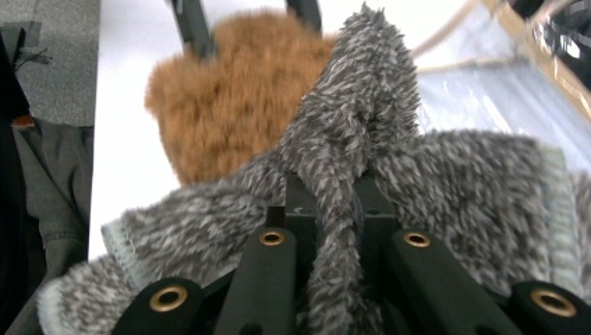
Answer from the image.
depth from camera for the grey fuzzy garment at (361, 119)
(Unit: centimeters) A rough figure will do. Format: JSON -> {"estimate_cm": 9}
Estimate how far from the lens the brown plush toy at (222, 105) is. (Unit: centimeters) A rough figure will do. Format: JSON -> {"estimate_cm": 13}
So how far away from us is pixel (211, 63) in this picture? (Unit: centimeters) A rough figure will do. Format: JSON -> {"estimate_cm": 14}
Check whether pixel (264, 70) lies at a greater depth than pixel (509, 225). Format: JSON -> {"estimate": true}
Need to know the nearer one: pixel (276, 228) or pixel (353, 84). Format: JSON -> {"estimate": "pixel (276, 228)"}
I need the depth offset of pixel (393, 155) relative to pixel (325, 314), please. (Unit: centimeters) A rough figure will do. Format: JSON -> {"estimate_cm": 3}
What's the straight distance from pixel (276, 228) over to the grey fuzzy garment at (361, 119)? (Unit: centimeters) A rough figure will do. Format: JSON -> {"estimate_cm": 4}
